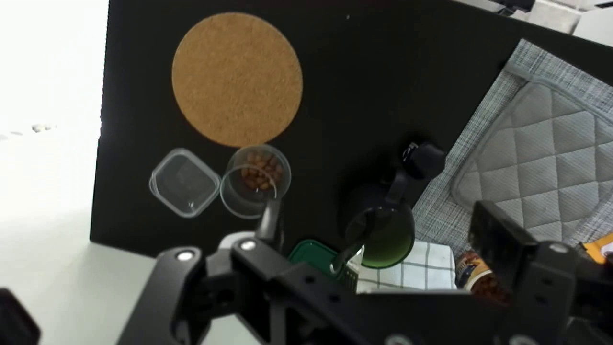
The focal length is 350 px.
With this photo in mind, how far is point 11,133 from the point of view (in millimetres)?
609

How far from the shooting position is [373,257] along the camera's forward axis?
0.458 metres

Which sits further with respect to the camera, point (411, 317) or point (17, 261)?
point (17, 261)

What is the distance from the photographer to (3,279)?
480 millimetres

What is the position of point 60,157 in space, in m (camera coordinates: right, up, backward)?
(-0.435, 0.029, -0.614)

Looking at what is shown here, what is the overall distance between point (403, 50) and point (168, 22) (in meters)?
0.318

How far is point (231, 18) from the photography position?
0.457m

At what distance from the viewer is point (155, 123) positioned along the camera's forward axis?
52.1 cm

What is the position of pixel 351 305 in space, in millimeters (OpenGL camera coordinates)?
(10, -30, -81)

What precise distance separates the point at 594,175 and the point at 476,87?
212 mm

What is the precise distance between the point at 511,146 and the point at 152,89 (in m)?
0.514

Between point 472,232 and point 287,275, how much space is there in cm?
10.4

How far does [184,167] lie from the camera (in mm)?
530

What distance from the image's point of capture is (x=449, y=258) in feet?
1.766

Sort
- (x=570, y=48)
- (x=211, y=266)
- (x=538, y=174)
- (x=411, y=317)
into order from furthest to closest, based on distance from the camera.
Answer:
(x=538, y=174) > (x=570, y=48) > (x=211, y=266) > (x=411, y=317)

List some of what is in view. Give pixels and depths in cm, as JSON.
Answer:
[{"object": "spoon", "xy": [345, 258], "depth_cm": 43.4}, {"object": "fork tines", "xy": [352, 276], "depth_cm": 58.0}]

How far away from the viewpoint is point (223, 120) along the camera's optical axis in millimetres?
505

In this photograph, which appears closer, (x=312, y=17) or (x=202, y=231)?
(x=312, y=17)
